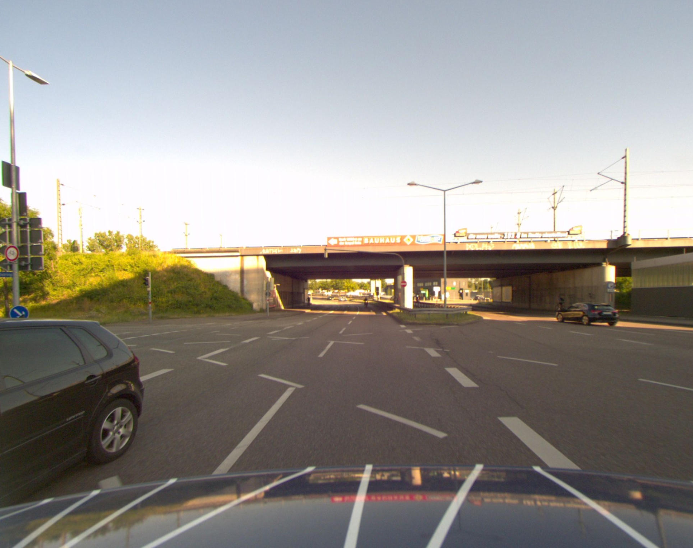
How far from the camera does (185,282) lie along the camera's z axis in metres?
32.7

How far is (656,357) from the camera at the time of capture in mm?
8496

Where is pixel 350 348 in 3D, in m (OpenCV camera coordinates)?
(0.16, 2.51, 10.78)

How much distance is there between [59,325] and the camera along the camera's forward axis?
70.6 feet

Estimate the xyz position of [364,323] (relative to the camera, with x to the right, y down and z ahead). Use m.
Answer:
(1.29, 3.30, 21.29)

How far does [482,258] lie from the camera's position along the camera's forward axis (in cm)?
3372

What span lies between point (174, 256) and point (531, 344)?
3643 centimetres

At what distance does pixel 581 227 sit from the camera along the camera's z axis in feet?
98.1

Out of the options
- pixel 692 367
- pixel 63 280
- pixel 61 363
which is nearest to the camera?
pixel 61 363

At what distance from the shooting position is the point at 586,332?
51.5ft

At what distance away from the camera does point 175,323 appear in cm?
2383

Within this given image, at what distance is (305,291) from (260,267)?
25.0 m

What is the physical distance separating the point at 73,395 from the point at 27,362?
41 cm

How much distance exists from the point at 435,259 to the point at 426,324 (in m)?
18.2

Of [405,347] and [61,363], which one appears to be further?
[405,347]

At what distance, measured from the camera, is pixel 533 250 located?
32.8 meters

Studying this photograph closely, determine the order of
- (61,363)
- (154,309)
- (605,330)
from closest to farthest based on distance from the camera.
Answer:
1. (61,363)
2. (605,330)
3. (154,309)

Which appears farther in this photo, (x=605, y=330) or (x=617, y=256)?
(x=617, y=256)

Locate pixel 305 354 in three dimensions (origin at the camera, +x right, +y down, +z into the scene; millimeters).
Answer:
(-1179, 2426, 9671)

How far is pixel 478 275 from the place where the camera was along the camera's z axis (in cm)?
5408

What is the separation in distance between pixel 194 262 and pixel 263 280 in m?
8.29

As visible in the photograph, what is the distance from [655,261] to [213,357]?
33.7m
